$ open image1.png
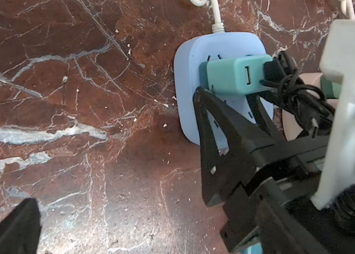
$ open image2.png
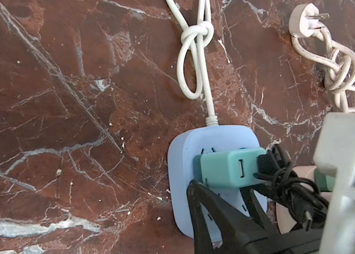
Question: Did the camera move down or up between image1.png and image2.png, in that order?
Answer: up

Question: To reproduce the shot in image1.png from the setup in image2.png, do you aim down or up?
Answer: down

